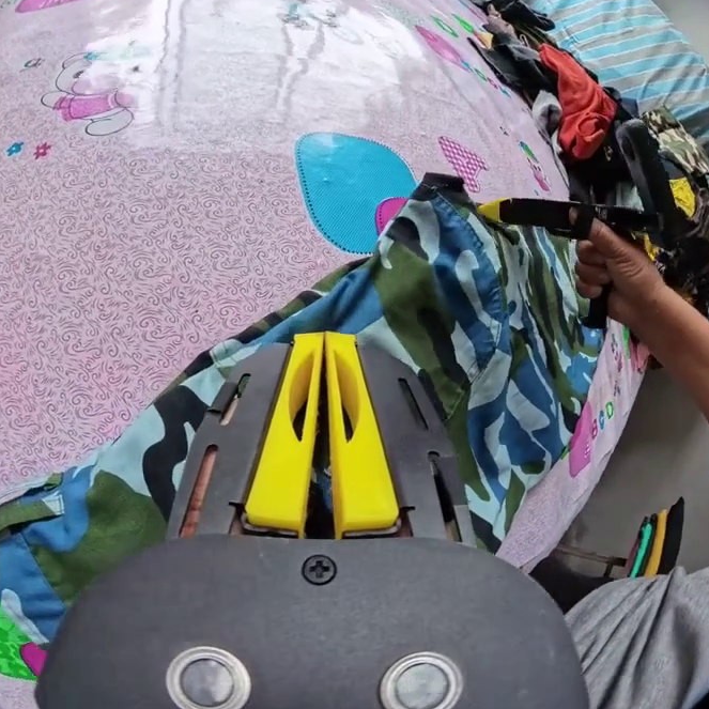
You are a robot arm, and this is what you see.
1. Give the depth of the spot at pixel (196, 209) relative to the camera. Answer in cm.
17.5 centimetres
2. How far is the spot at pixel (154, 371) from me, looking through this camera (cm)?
15.5 centimetres
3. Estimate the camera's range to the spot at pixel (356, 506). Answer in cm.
6.6 centimetres
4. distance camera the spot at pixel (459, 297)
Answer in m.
0.236 metres
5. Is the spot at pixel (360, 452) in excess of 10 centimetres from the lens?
Nope
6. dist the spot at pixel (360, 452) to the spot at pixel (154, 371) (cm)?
14.4 centimetres
